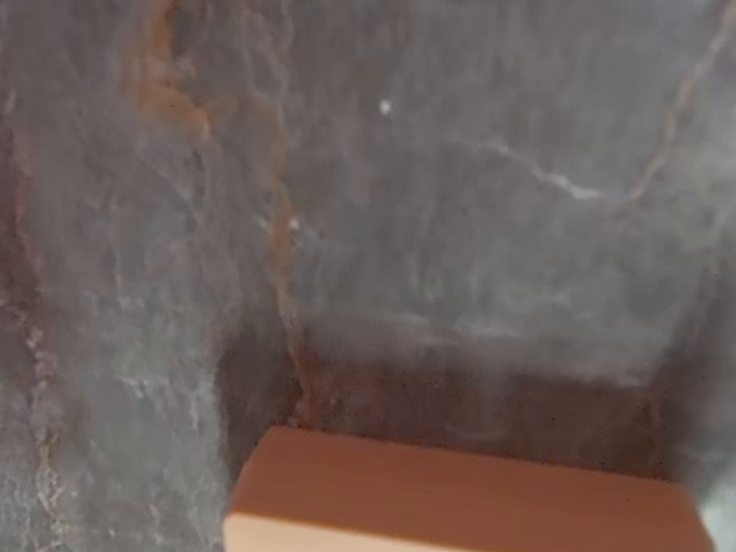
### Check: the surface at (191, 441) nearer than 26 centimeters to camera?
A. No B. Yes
B

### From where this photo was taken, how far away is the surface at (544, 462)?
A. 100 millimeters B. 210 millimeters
A

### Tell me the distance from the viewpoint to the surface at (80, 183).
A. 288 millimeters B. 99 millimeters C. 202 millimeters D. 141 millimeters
B

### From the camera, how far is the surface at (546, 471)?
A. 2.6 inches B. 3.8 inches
B

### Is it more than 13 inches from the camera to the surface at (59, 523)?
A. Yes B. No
B

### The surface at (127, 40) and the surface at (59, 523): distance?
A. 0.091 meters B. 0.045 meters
A

